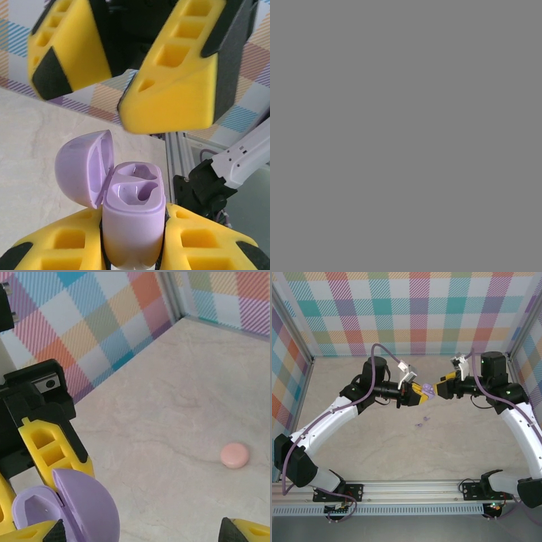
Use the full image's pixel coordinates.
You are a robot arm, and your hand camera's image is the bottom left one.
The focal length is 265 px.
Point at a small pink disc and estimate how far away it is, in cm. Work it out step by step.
Position in the image: (234, 454)
Edges: (220, 455), (249, 455)
Apparent size = 249 - 220 = 29 px
Actual size ≈ 4.8 cm
Distance from the camera = focal length · actual size / apparent size = 265 · 4.8 / 29 = 43.9 cm
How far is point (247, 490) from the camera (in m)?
0.437
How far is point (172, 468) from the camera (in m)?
0.520
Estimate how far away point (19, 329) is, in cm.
66.3
